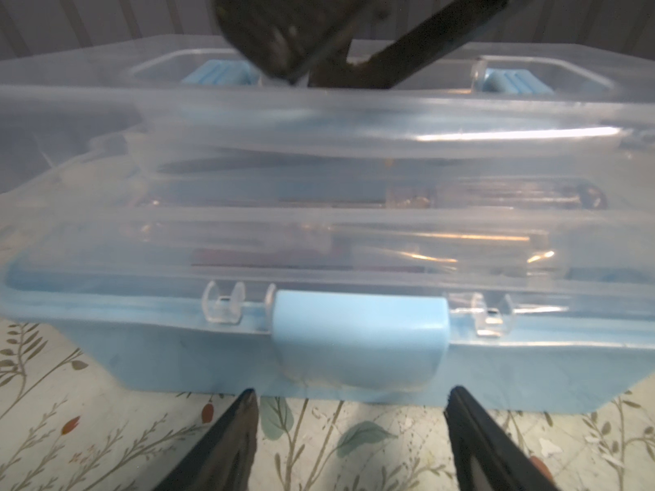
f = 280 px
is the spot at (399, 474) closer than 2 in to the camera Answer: No.
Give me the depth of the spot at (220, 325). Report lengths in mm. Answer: Close to 88 mm.
